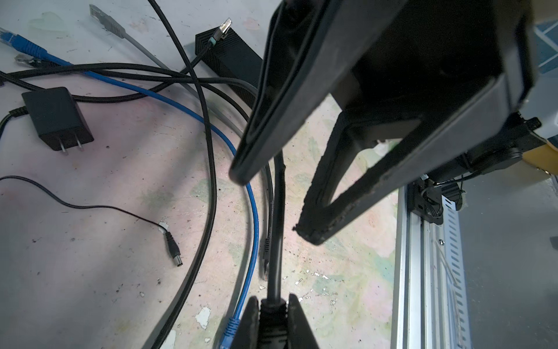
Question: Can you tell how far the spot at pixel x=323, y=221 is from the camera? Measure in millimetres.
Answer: The camera is 77 millimetres from the spot at pixel x=323, y=221.

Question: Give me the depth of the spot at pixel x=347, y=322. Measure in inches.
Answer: Somewhere near 9.3 inches.

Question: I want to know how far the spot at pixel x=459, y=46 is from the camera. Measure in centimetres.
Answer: 6.4 centimetres or so.

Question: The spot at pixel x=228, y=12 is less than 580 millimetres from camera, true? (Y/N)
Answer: Y

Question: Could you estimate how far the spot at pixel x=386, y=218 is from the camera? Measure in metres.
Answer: Estimated at 0.318 metres.

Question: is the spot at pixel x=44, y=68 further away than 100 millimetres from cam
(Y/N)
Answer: Y

